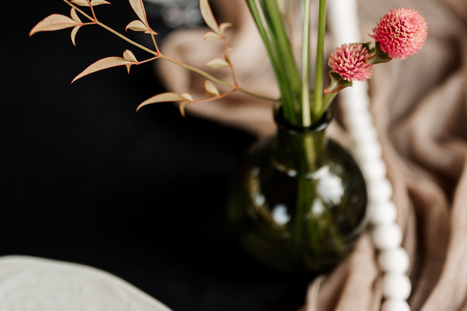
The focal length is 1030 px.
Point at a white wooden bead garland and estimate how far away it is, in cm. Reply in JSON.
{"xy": [338, 4], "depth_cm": 78.5}
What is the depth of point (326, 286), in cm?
60.3
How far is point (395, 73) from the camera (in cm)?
74.2
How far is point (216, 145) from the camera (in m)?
0.699
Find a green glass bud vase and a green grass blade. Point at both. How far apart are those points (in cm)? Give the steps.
Green glass bud vase: at (298, 200), depth ~ 57.3 cm
Green grass blade: at (322, 25), depth ~ 50.0 cm
Offset in the image plane ~ 9.8 cm
Depth offset = 57.3 - 50.0 = 7.3 cm
Distance = sqrt(offset in the image plane**2 + depth offset**2) = sqrt(9.8**2 + 7.3**2) = 12.2 cm
